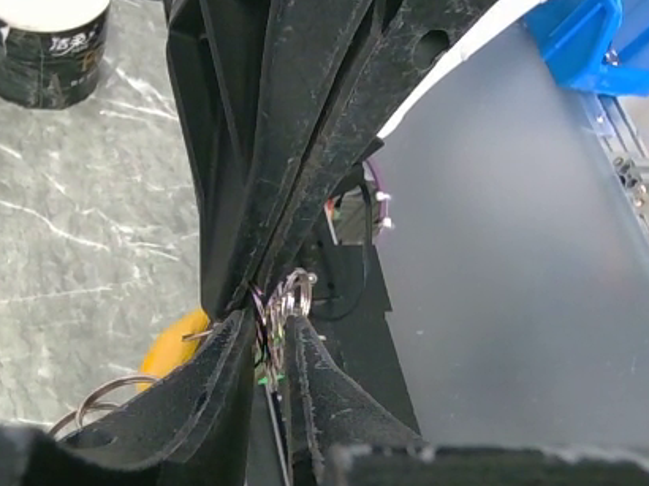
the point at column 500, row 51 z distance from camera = 80.5cm
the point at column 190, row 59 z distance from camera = 16.3cm
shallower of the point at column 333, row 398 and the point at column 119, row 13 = the point at column 333, row 398
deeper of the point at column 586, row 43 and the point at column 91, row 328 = the point at column 586, row 43
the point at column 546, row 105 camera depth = 79.2cm
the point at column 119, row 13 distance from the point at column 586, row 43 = 54.5cm
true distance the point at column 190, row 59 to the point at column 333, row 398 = 10.6cm
